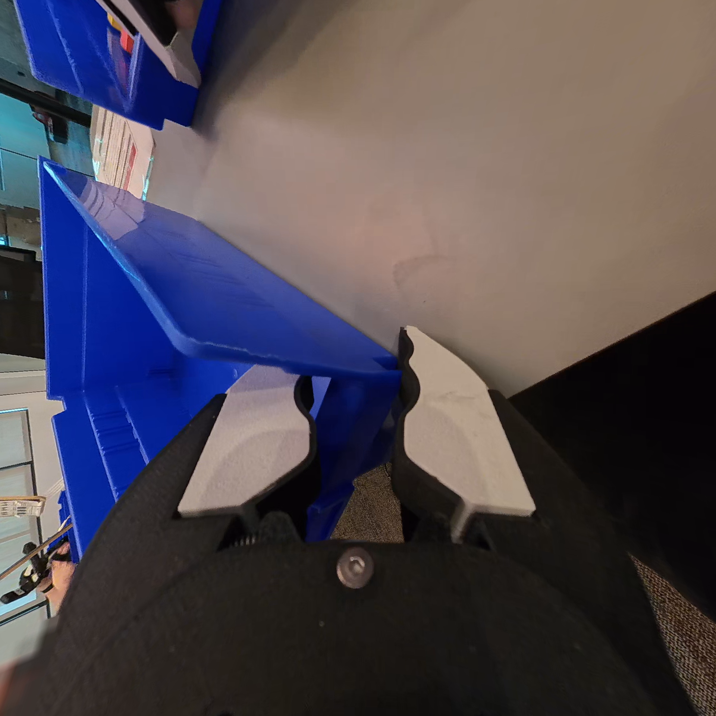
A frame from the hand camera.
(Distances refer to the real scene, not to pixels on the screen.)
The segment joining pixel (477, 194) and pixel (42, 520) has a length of 492.2 centimetres.
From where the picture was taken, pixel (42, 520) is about 319.3 centimetres away.
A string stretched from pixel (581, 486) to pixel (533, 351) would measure 5.7 centimetres.
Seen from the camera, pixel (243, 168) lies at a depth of 22.9 centimetres.
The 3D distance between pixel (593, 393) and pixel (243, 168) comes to 26.3 centimetres.
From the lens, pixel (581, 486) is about 6.5 centimetres away.
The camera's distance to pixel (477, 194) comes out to 12.0 centimetres.
